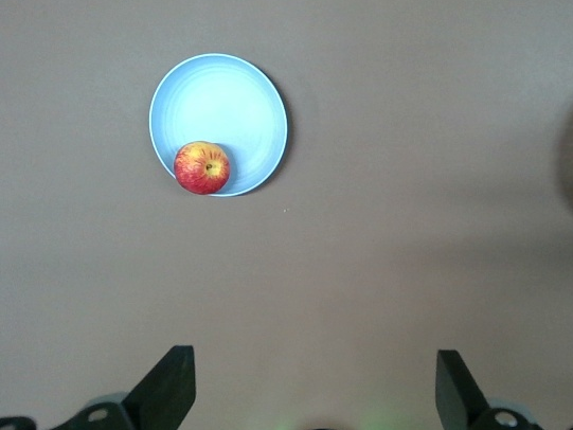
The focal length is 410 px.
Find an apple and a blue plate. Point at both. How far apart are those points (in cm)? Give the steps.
Apple: at (201, 162), depth ≈ 56.0 cm
Blue plate: at (215, 99), depth ≈ 59.0 cm
Offset in the image plane ≈ 9.6 cm
Depth offset = 59.0 - 56.0 = 3.0 cm
Total distance = √(offset in the image plane² + depth offset²) = √(9.6² + 3.0²) = 10.1 cm
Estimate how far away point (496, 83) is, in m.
0.581
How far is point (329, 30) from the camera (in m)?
0.573
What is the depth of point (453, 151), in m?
0.602
